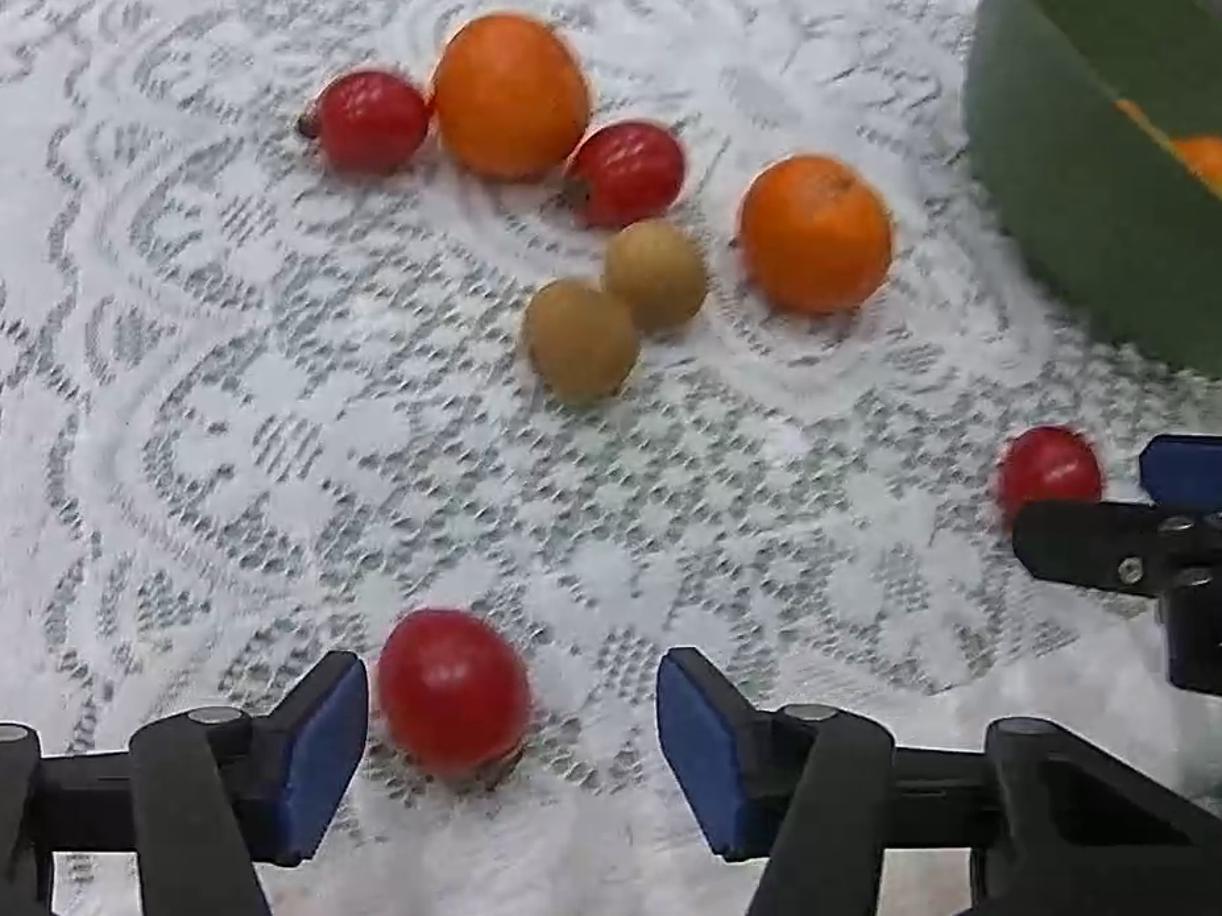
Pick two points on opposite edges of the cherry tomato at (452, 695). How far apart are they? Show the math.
True size ≈ 3.2 cm
Endpoints: (452, 608), (452, 782)
Size in the image = 782 - 608 = 174 px
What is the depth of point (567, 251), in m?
0.268
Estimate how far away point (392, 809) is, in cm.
17.8
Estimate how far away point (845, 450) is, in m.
0.247
